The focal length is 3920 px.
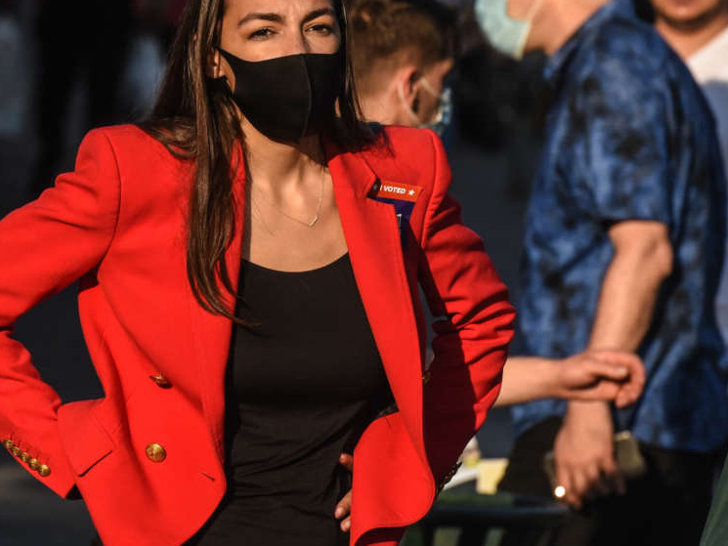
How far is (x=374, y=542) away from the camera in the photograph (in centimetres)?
657

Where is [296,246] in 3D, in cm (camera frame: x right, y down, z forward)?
(-11, -4, 662)

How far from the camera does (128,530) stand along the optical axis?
20.6 feet

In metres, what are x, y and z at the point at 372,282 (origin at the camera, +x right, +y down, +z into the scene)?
(0.01, 0.02, 6.50)

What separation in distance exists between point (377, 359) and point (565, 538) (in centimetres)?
270

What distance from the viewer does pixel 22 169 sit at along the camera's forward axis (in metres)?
29.8

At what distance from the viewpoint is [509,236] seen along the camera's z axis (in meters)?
27.0

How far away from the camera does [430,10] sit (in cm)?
867

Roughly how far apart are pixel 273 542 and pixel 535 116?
163 inches

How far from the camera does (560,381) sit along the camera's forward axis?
809cm

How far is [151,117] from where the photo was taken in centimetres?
674

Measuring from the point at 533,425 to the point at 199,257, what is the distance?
317cm

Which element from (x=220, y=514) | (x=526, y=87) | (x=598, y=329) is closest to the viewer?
(x=220, y=514)

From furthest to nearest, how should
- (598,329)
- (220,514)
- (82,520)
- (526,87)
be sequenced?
(526,87)
(82,520)
(598,329)
(220,514)

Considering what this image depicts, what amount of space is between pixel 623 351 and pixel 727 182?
7.60ft

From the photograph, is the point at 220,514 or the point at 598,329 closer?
the point at 220,514

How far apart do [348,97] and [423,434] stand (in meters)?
0.61

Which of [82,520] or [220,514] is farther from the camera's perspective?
[82,520]

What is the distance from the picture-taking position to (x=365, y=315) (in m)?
6.54

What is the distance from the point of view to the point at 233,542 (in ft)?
20.9

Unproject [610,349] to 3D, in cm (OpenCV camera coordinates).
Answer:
(53, 16, 839)

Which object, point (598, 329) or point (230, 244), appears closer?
point (230, 244)

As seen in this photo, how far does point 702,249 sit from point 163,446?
3049 mm
